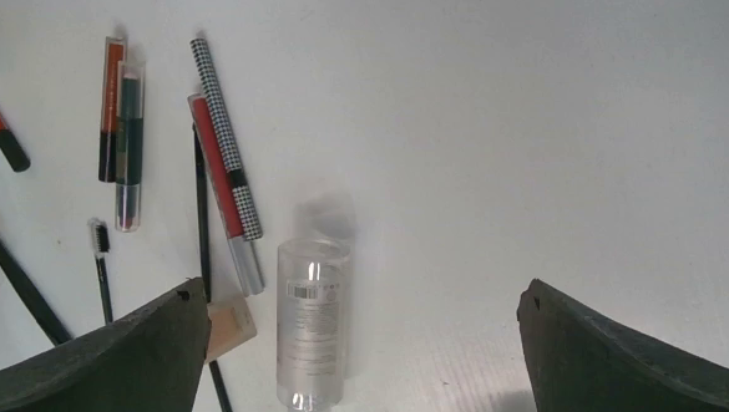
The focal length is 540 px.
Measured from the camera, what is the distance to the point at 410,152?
11.01 inches

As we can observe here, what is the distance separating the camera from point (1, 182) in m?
0.491

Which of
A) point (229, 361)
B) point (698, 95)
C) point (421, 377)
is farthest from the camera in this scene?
point (229, 361)

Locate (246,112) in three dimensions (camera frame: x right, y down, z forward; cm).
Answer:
(-7.2, -5.7, 33.0)

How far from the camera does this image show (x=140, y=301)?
420 millimetres

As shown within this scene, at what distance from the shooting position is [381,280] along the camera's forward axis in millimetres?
303

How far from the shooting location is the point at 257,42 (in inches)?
12.47

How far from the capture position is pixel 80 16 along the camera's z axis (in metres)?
0.393

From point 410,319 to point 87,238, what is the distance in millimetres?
292

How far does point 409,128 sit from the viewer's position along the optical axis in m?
0.278

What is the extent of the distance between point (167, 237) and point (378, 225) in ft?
0.578

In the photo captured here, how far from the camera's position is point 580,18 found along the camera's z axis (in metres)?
0.229

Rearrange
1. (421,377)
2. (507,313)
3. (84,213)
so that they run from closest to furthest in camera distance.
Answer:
1. (507,313)
2. (421,377)
3. (84,213)

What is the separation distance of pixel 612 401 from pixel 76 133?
1.423ft

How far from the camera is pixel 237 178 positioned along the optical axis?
33.3 cm

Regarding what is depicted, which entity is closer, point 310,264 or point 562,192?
point 562,192

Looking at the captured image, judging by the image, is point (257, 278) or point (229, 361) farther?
point (229, 361)

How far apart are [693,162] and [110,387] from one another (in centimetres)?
22.3

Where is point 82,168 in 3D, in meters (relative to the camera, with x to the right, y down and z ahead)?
(-0.222, -0.029, 0.425)

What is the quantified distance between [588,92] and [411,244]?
115 millimetres

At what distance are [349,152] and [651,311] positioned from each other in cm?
16.8

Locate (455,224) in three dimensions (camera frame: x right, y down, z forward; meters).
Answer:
(0.047, 0.010, 0.274)

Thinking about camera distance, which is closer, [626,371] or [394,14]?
[626,371]
